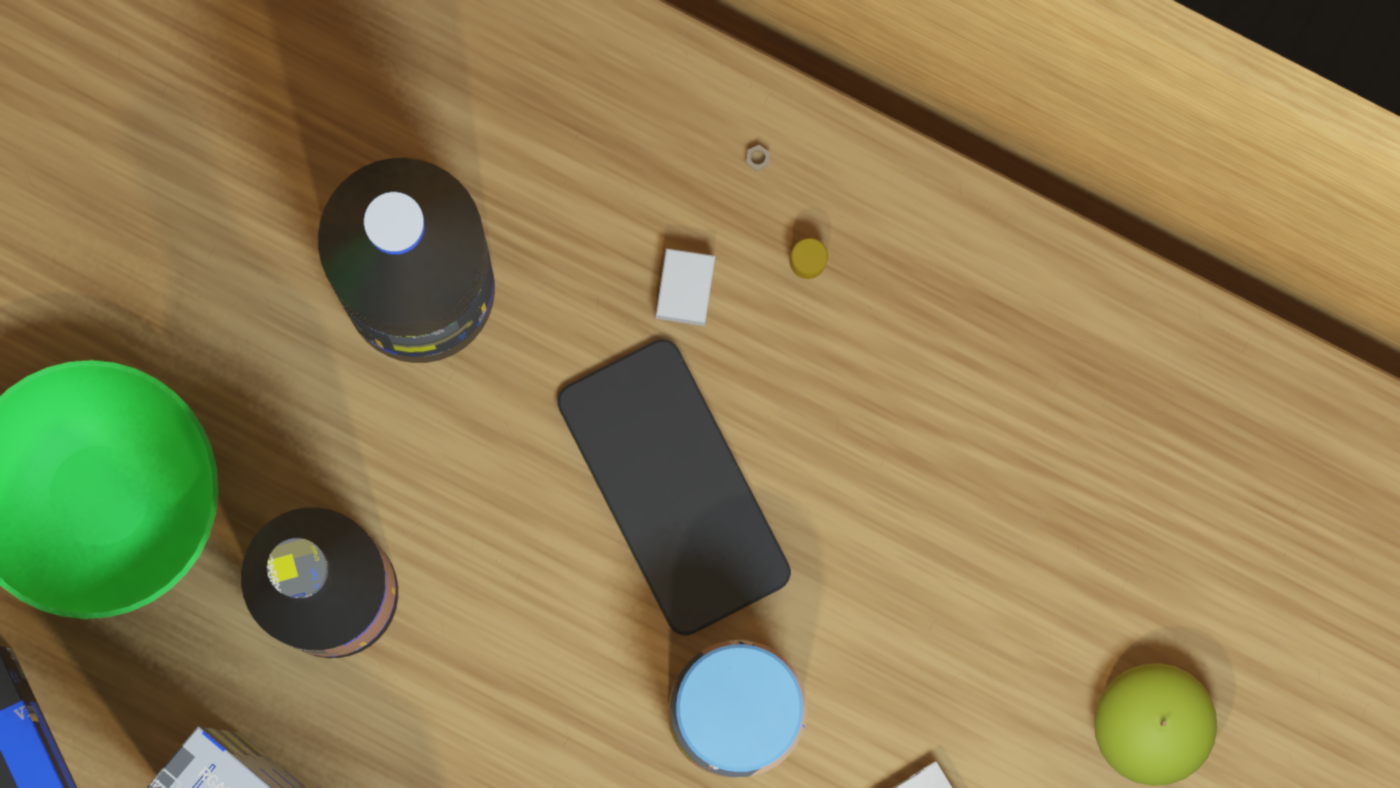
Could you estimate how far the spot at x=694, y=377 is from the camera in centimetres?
263 centimetres

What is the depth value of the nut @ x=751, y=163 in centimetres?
263 centimetres

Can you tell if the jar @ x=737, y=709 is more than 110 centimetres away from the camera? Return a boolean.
true

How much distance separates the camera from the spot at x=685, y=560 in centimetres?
261 centimetres

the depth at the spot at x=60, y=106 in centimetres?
263 centimetres

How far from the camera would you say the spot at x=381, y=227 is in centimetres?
232 centimetres

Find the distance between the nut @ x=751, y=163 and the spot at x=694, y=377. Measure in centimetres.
13 centimetres

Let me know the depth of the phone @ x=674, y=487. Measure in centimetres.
261 centimetres

